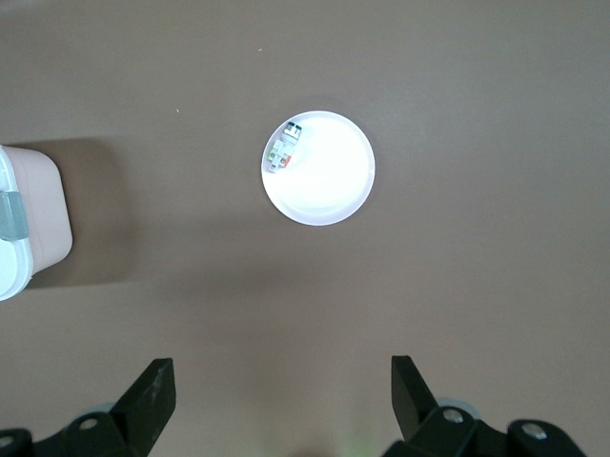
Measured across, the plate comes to 18.4 cm.
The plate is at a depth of 61.7 cm.
